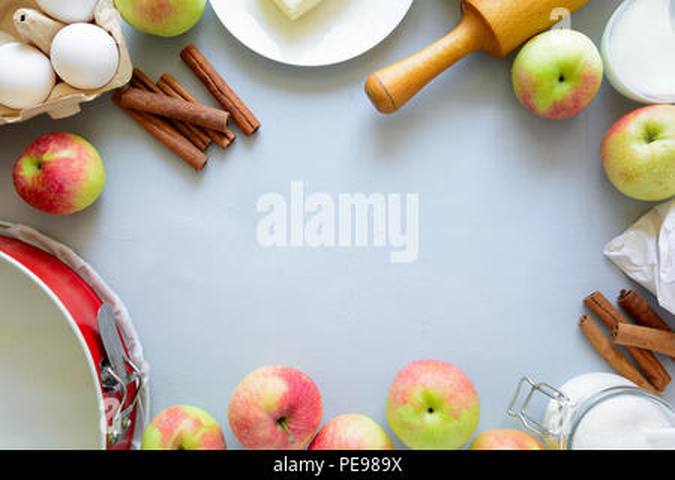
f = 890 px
[request] To grasp the green apple at pixel (x=432, y=407), what opening width is needed? Use inches. Round it. Reply in plain English.
[reply] I'd say 3 inches.
[request] how long is the cinnamon stick at pixel (x=174, y=108) actually, not in the image
Use inches. Round it. Reply in plain English.
[reply] It measures roughly 3 inches.
[request] the white egg at pixel (x=84, y=56) broader than 0.7 inches
[reply] yes
[request] Please give distance of the cinnamon stick at pixel (x=174, y=108) from the white egg at pixel (x=84, y=56). Use inches. Round it. Reply in plain English.
[reply] approx 3 inches
[request] Tell me the distance from the viewpoint to the rolling pin handle. Use inches. Round it. Reply in plain English.
[reply] About 26 inches.
[request] What would the rolling pin handle measure tip to tip? Use inches. Round it. Reply in plain English.
[reply] Roughly 4 inches at its longest.
